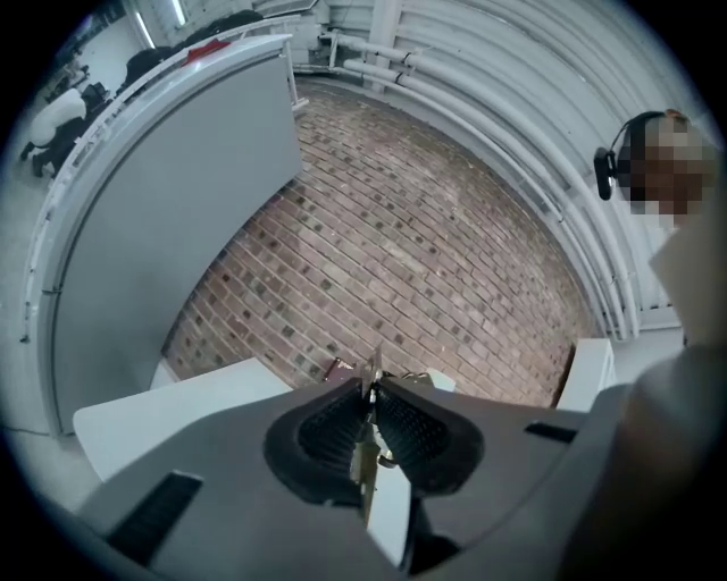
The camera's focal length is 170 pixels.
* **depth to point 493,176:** 92.3 cm
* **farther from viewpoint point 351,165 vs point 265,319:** Point 351,165
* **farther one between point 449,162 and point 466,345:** Point 449,162
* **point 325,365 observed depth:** 61.4 cm
